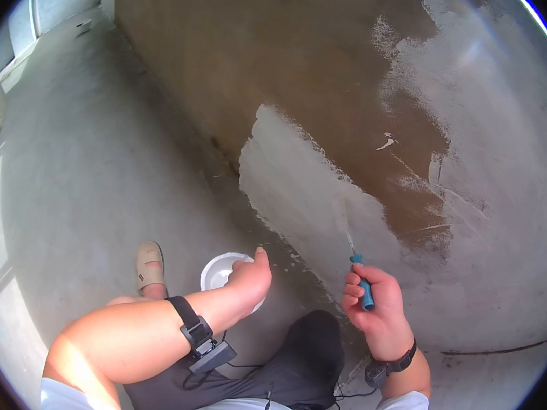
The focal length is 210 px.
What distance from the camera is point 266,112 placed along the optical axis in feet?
1.646

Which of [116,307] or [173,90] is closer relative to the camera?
[116,307]

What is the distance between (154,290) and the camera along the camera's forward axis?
0.582m

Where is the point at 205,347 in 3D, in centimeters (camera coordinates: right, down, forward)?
(-8.8, 18.7, 21.7)

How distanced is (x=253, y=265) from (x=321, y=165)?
0.278 metres

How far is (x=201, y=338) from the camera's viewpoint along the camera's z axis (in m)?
0.208

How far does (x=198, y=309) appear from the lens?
0.747ft

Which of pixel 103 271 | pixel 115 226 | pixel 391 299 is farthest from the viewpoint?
pixel 115 226

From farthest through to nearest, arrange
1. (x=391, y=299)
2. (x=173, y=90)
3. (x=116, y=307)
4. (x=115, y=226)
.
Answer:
(x=173, y=90) > (x=115, y=226) > (x=391, y=299) > (x=116, y=307)

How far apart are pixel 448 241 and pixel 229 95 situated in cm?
67.7

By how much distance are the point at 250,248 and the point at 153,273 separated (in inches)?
15.25

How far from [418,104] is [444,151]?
8.8 centimetres

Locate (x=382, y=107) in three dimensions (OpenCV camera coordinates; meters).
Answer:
(0.183, -0.162, 0.289)

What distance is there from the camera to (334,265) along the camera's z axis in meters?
0.687

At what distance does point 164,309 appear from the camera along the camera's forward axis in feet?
0.687

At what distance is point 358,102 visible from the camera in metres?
0.314

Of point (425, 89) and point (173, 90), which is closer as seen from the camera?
point (425, 89)

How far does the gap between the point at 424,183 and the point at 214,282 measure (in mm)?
515

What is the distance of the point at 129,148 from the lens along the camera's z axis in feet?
2.430

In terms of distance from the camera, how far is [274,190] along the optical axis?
2.259 feet

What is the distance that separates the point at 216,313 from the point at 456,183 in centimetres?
42.3

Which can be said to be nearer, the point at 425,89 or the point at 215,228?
the point at 425,89

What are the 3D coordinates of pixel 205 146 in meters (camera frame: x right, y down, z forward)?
(-0.287, -0.242, 0.826)
